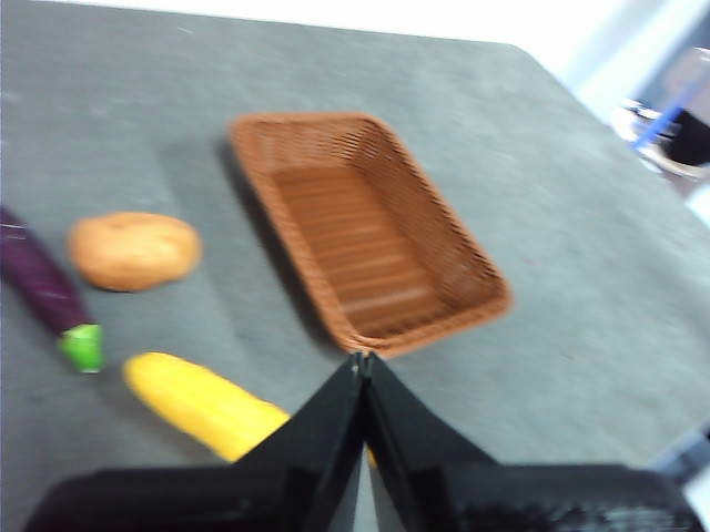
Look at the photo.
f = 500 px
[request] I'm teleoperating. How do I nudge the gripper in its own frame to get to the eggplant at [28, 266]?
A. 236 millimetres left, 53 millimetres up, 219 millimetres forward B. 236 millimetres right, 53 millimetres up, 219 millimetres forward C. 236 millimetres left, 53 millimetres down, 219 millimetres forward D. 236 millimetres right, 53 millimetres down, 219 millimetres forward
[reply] C.
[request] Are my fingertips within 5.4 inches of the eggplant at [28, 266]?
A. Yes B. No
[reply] B.
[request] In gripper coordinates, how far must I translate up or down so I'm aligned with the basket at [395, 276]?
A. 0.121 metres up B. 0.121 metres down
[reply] B.
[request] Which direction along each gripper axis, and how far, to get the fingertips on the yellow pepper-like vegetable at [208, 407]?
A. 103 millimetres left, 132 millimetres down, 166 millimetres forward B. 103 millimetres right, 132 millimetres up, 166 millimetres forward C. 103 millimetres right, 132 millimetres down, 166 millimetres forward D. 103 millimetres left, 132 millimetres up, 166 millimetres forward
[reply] A.
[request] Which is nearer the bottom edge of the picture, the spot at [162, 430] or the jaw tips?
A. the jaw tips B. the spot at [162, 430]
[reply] B.
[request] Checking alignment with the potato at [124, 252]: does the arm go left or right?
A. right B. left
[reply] B.
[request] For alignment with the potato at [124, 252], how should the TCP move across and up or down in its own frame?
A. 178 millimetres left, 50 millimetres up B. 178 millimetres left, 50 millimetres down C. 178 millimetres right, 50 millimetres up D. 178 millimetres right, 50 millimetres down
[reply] B.
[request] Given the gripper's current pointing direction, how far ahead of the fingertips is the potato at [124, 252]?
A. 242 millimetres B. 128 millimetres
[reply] A.
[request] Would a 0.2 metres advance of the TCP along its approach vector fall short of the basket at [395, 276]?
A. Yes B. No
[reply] A.
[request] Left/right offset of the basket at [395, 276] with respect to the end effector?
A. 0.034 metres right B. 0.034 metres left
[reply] A.
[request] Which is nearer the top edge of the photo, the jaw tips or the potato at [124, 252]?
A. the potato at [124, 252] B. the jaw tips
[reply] A.
